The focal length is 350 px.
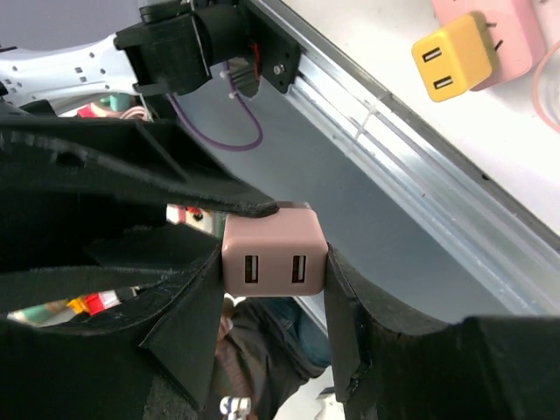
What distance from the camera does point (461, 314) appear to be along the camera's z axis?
0.41m

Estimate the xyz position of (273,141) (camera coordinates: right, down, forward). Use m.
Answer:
(-0.021, -0.102, 0.523)

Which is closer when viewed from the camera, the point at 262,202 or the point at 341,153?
the point at 262,202

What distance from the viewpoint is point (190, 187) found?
141mm

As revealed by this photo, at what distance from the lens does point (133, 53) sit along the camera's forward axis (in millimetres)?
354

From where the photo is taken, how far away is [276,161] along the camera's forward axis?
54.5 centimetres

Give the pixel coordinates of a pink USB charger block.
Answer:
(274, 254)

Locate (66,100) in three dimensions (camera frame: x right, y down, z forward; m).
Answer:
(-0.288, -0.141, 0.444)

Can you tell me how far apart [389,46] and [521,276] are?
0.804 feet

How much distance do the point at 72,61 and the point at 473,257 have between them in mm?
476

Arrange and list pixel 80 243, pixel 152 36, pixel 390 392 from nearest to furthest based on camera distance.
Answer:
pixel 390 392, pixel 80 243, pixel 152 36

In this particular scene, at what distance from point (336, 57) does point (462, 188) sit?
0.597 ft

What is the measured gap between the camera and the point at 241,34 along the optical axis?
0.40m

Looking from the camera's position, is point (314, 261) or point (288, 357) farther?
point (288, 357)

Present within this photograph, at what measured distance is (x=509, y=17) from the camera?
0.20 meters

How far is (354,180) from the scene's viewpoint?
431 millimetres

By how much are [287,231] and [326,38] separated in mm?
290

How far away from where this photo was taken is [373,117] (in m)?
0.36
